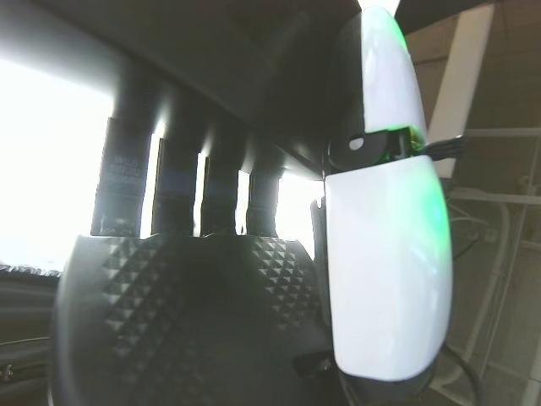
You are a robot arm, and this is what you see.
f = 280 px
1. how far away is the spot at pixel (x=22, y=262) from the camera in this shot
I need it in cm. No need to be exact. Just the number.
30
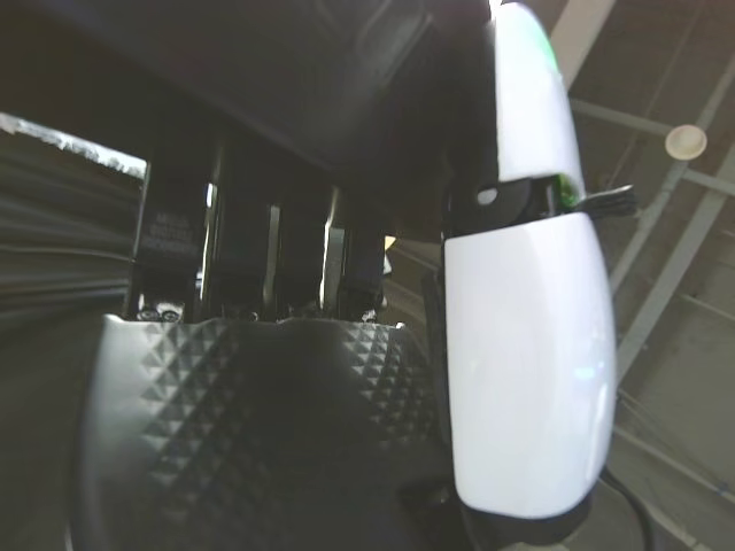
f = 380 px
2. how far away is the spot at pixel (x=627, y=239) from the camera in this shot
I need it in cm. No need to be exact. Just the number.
171
